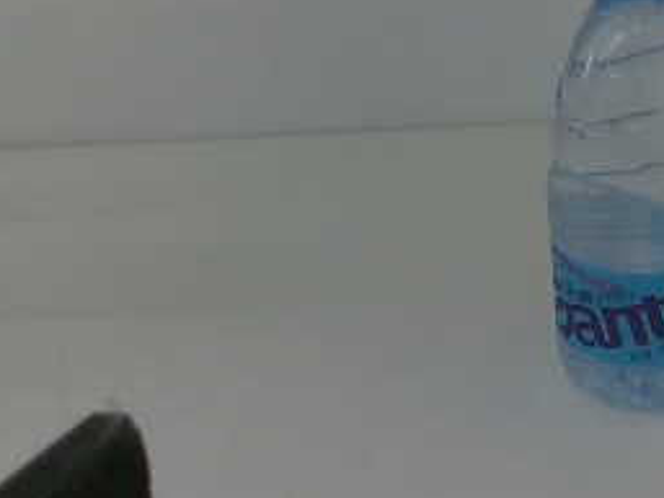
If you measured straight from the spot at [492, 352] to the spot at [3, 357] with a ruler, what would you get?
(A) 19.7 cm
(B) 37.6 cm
A

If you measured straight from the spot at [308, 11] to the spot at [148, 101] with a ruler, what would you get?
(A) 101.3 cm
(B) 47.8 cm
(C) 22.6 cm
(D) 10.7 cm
D

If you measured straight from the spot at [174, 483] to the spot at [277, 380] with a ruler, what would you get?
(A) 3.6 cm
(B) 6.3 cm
B

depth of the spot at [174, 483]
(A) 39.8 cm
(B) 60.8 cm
A

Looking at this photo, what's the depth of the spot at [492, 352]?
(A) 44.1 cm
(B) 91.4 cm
A

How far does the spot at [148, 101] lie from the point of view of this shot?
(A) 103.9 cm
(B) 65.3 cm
B

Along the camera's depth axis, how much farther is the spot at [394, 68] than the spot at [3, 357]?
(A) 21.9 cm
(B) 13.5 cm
B

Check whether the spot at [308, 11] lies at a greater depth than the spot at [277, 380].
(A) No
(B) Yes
B

